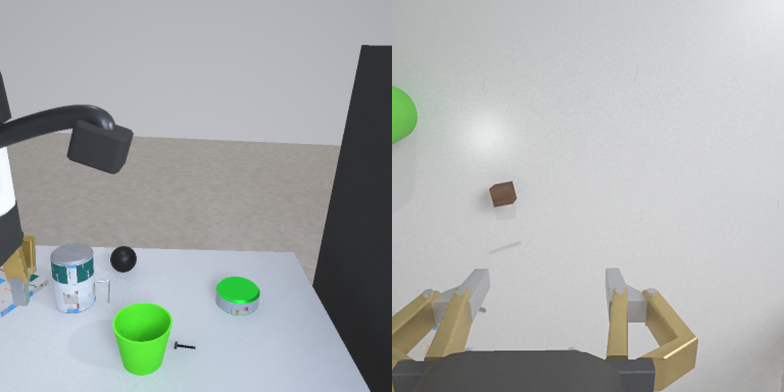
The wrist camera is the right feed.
the block at (503,193) camera depth: 385 mm
depth reading for pixel (783,60): 369 mm
camera depth of pixel (399,29): 357 mm
pixel (726,116) depth estimate: 386 mm
